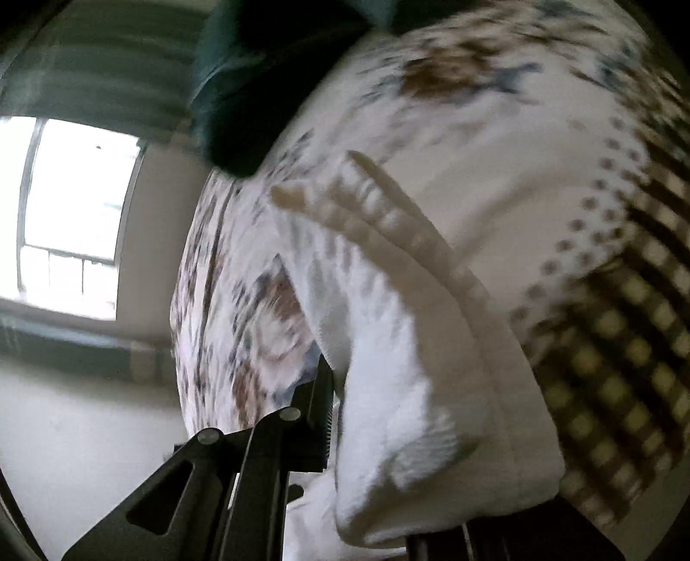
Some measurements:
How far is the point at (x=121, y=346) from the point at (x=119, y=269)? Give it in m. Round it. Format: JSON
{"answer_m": 0.7}
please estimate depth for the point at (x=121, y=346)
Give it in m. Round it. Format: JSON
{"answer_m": 1.7}
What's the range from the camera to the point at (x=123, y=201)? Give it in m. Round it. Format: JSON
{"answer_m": 1.3}
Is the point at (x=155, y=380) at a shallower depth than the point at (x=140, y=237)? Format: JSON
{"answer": false}
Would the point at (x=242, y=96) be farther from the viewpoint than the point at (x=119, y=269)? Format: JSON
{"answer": false}
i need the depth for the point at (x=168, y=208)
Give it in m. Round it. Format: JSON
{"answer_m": 1.4}
